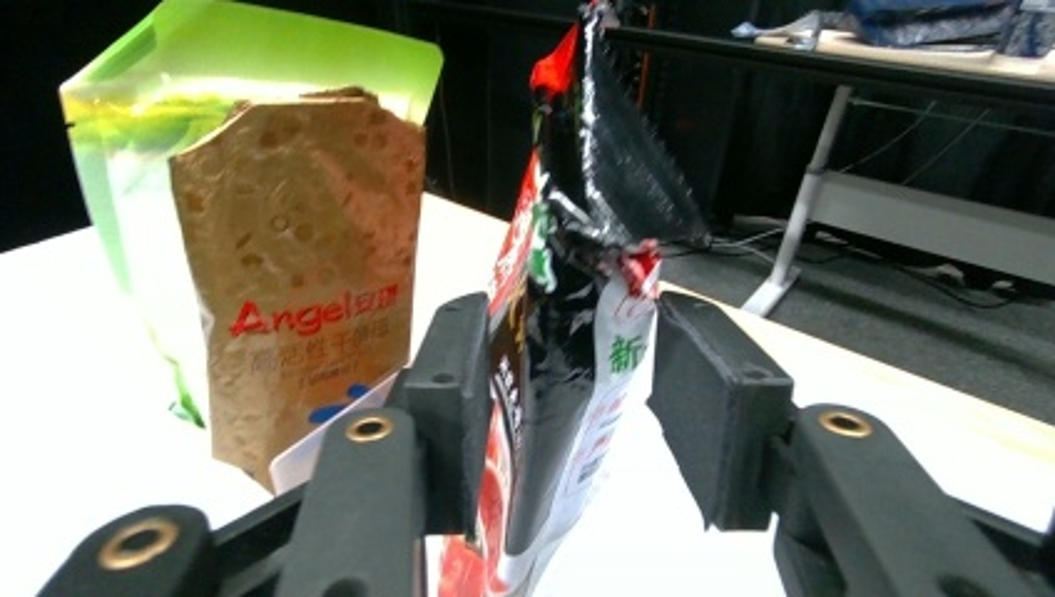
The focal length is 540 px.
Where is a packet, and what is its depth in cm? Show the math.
Position in the image: (297, 182)
Opposite edges: (200, 301), (412, 276)
Size in pixels = sqrt((412 - 200)^2 + (301 - 276)^2) = 213 px
Actual size ≈ 7.8 cm
Distance = focal length * actual size / size in pixels = 540 * 7.8 / 213 = 19.8 cm
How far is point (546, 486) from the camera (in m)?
0.104
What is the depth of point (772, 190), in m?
1.956
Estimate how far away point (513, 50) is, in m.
1.454
